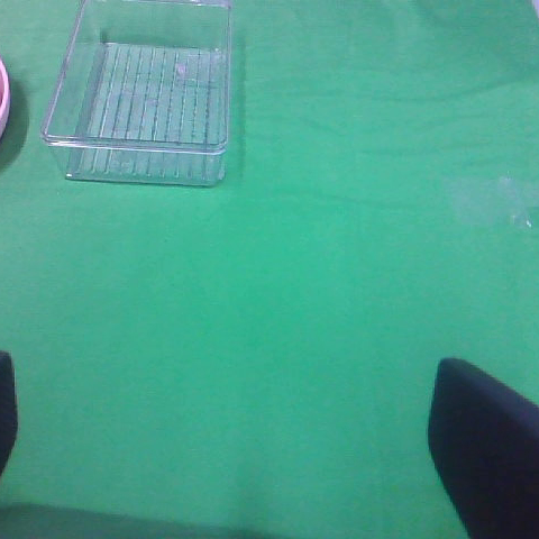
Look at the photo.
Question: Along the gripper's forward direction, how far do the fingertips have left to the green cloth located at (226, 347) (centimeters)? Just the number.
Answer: 21

